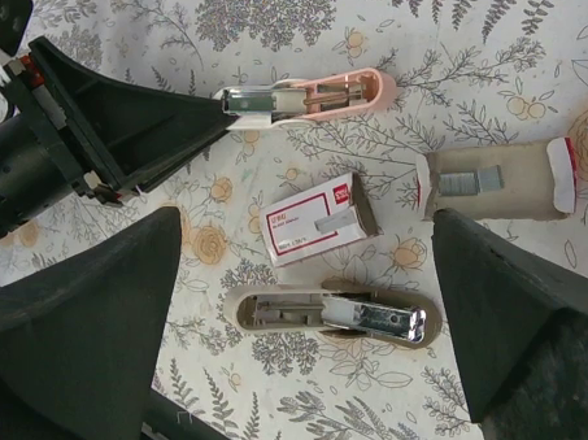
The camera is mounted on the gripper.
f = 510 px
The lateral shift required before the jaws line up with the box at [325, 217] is 1 centimeter to the right.
